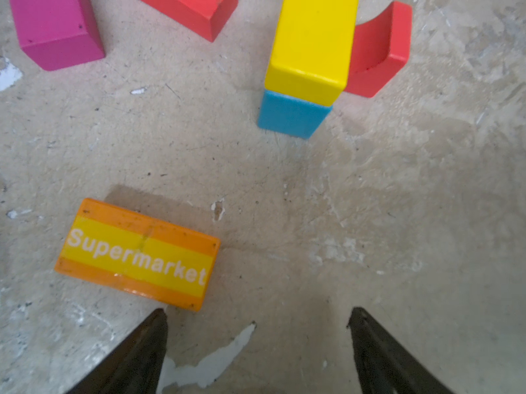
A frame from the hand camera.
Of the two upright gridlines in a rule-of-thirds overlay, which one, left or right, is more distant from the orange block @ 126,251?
Right
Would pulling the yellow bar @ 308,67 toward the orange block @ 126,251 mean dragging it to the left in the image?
Yes
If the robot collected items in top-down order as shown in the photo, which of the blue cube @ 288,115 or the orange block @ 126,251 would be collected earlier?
The blue cube
